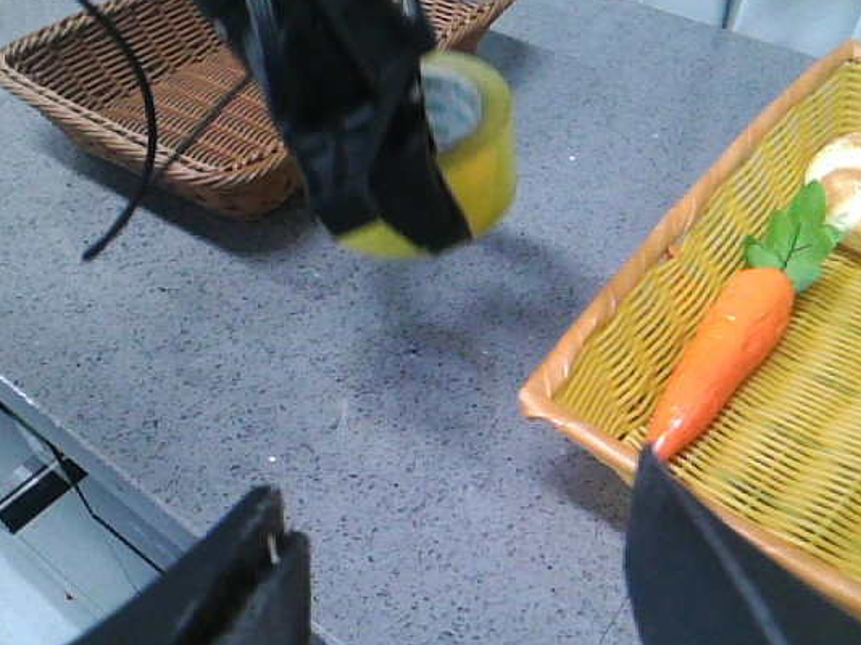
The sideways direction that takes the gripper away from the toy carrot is left.
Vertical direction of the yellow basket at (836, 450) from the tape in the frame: down
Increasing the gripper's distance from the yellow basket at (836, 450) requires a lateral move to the left.
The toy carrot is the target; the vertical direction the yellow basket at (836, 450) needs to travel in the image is up.
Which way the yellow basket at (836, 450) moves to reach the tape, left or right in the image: left.
